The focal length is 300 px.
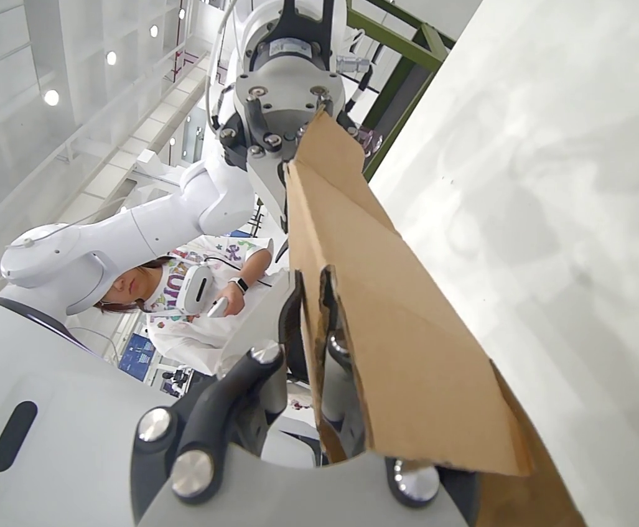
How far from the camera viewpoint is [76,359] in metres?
0.363

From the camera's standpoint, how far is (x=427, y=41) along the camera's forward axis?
0.771 metres

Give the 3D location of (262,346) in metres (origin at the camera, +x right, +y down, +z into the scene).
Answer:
(-0.016, 0.023, 0.082)

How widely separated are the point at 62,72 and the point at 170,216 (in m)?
5.482

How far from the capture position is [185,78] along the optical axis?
598.5 cm

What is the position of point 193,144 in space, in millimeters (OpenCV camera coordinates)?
(-2557, -2416, 5883)

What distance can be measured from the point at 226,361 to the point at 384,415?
0.047 metres

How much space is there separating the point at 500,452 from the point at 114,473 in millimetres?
446

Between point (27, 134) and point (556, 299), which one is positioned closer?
point (556, 299)

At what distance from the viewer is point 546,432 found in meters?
0.188

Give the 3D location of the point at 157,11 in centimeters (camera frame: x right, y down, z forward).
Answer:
(-293.3, -456.6, 505.1)

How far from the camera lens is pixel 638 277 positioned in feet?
0.529

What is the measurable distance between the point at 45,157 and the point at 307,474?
5.949 meters

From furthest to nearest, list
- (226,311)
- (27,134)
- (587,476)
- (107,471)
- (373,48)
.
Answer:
(27,134)
(373,48)
(226,311)
(107,471)
(587,476)

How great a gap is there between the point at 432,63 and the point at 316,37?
618 millimetres

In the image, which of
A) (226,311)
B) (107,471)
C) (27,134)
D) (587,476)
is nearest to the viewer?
(587,476)

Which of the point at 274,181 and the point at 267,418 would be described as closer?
the point at 267,418

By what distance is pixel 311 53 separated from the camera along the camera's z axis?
204mm

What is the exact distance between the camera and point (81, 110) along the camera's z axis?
14.625 feet

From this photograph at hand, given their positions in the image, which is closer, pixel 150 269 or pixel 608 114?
pixel 608 114

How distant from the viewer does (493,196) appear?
0.944 feet

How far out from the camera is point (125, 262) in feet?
1.564

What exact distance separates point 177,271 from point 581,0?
3.274ft
